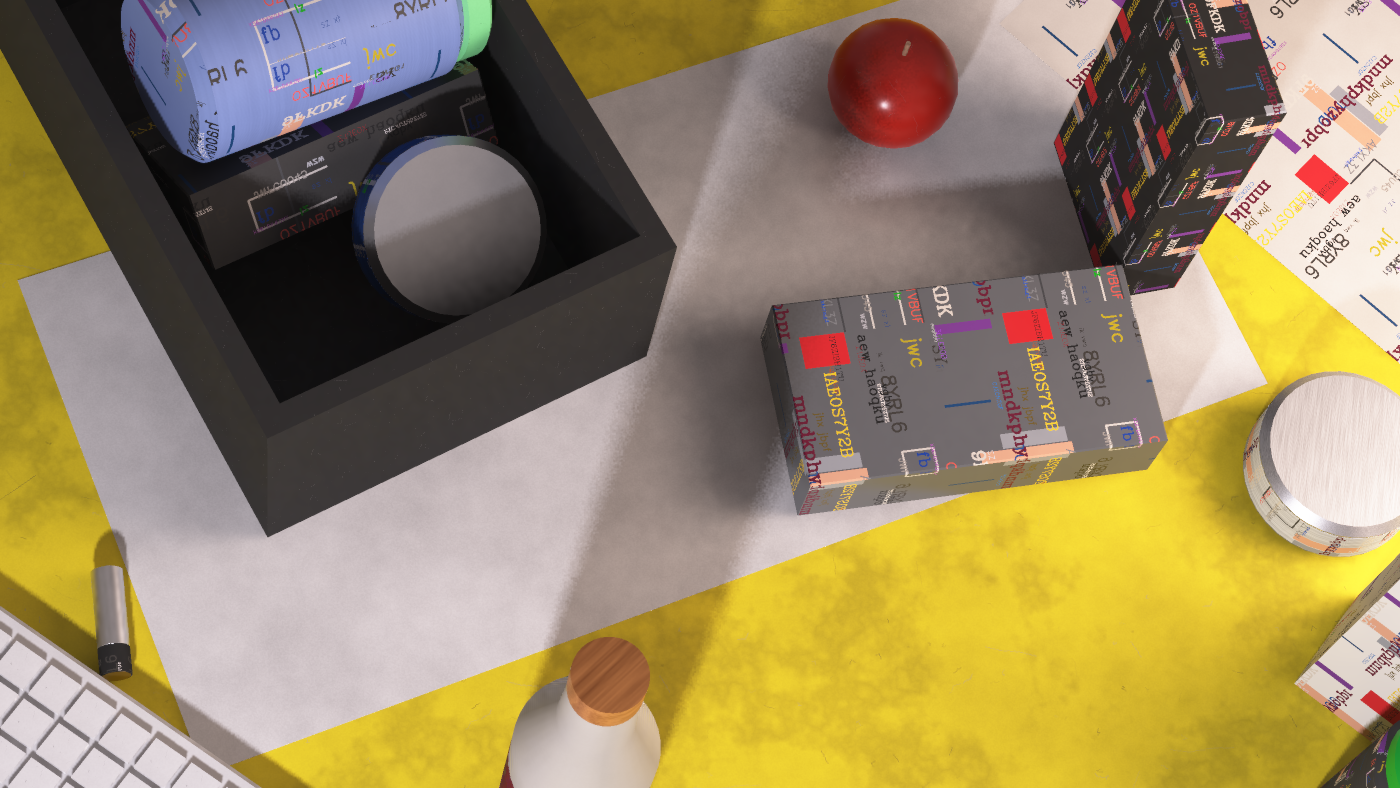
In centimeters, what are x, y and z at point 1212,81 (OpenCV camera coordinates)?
(22.4, -13.7, 132.7)

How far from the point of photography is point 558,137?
1.376 m

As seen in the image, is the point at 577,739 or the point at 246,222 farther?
the point at 246,222

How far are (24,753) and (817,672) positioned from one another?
1.169ft

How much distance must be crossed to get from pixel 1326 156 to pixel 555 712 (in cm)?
56.7

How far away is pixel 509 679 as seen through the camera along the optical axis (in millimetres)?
1371

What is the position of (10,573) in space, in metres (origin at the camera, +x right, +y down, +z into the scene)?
(-0.309, 0.081, 1.360)

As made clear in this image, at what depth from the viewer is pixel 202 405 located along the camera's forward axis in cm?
138.5

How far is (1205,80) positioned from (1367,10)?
0.281 m

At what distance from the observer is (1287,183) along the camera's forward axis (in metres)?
1.525

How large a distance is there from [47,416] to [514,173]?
243 mm

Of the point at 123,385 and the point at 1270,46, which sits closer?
the point at 123,385

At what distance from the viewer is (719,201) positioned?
1480 millimetres

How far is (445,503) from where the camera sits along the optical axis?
1400 mm

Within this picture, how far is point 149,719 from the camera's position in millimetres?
1328

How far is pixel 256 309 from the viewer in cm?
142.2

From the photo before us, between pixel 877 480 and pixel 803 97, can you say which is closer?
pixel 877 480

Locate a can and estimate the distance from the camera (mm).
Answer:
(1328, 464), 1428 mm
